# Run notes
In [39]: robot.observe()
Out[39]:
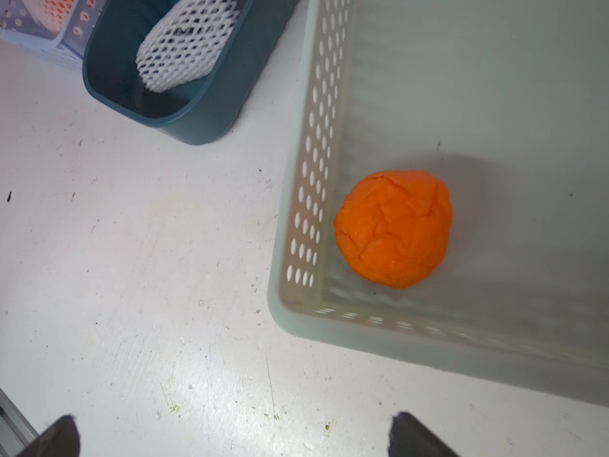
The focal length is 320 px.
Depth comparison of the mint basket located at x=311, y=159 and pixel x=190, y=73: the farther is pixel x=190, y=73.
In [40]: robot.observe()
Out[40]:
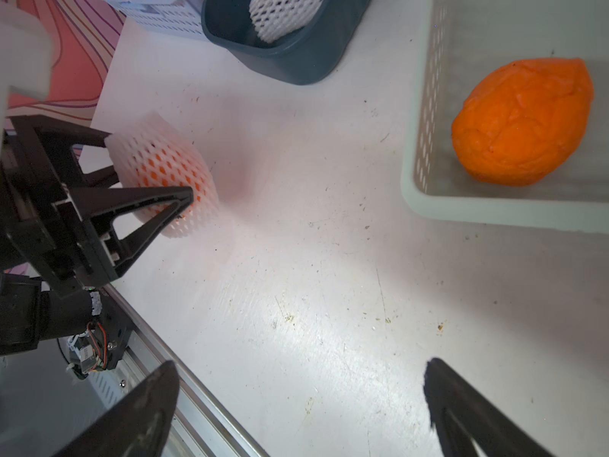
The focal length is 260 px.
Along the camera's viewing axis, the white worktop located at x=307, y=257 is 253 mm out.
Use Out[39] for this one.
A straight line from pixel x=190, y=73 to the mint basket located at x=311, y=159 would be 173 mm long.
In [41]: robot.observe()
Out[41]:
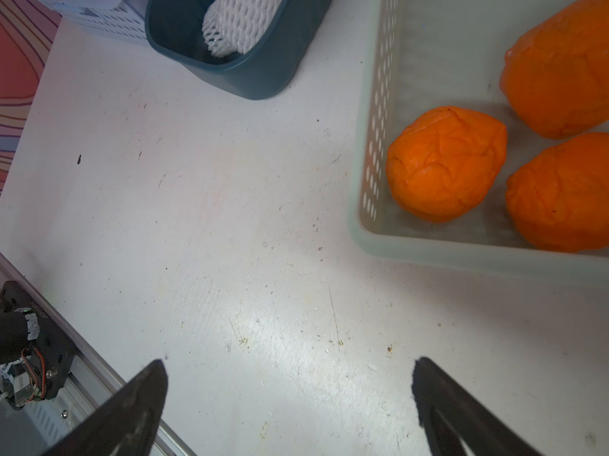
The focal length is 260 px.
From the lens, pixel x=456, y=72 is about 209 mm away.
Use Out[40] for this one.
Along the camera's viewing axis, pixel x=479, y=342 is 183 mm out.
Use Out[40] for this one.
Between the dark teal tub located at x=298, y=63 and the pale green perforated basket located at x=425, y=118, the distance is 139 mm.
